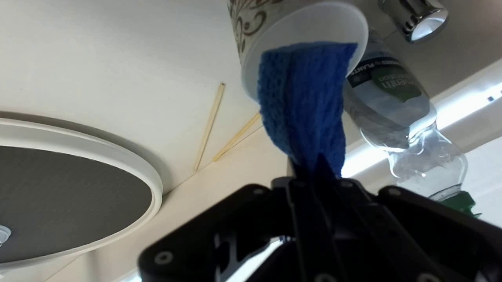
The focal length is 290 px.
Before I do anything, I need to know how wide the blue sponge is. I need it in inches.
~1.7 inches
